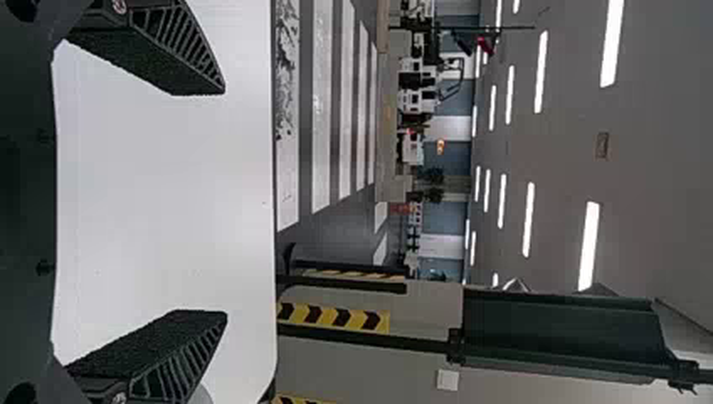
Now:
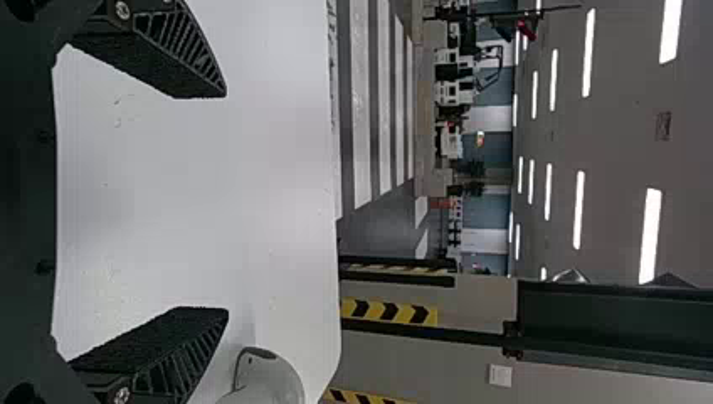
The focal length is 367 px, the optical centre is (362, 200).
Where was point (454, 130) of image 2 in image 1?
[416, 137]
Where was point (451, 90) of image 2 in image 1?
[414, 98]
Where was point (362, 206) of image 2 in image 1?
[320, 210]
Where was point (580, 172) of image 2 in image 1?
[531, 183]
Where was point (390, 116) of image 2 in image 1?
[352, 122]
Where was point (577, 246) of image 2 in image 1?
[526, 254]
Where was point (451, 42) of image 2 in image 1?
[415, 52]
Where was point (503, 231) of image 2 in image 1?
[460, 237]
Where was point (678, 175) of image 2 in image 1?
[614, 191]
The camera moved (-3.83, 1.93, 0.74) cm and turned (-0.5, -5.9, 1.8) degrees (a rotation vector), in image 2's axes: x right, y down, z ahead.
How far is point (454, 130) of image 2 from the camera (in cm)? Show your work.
Same point in image 1: (416, 137)
Lens distortion: small
Corrected for the turn = (416, 137) rotated by (0.5, 5.9, -1.8) degrees = (453, 130)
Parallax in x = 453 - 454 = -1 px, too small to triangulate
Depth by eye ~ 901.0 cm
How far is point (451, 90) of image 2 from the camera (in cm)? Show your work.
Same point in image 1: (414, 98)
Lens distortion: small
Corrected for the turn = (414, 98) rotated by (0.5, 5.9, -1.8) degrees = (450, 90)
Parallax in x = 450 - 451 = -1 px, too small to triangulate
Depth by eye ~ 865.2 cm
